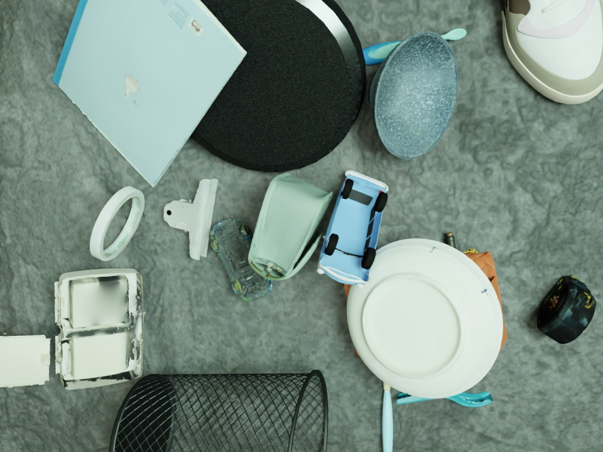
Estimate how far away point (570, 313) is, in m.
0.649
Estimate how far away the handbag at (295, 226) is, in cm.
65.4
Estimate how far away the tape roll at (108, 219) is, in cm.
68.3
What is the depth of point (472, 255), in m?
0.641
